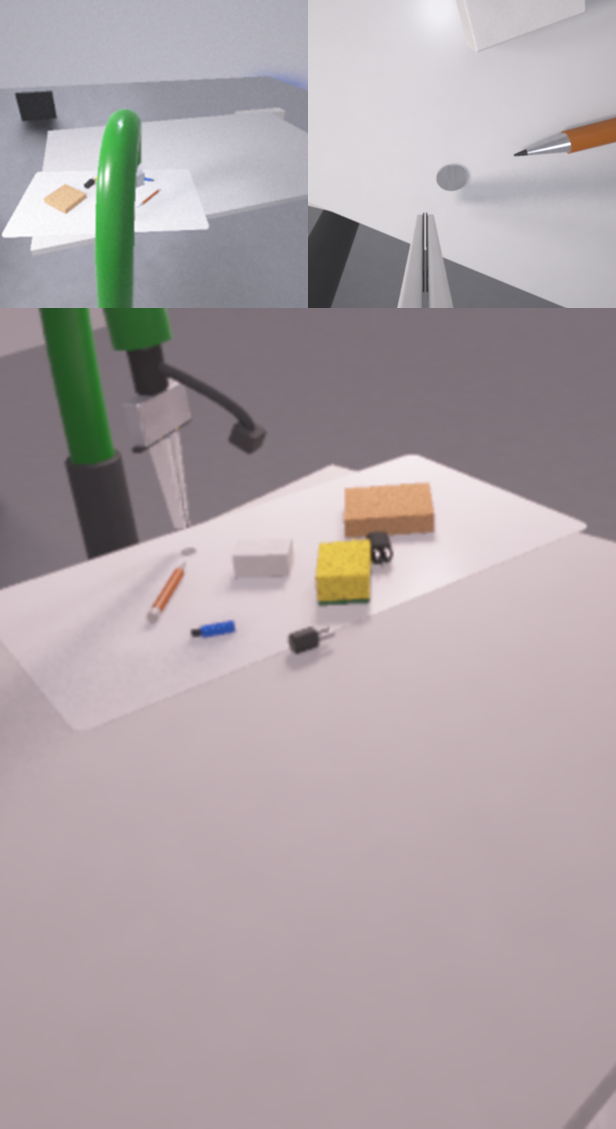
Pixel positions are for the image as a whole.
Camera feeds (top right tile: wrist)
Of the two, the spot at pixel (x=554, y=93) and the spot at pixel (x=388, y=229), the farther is the spot at pixel (x=388, y=229).
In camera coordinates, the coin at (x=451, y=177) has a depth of 17.0 centimetres.
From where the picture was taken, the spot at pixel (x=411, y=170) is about 16.6 centimetres away.
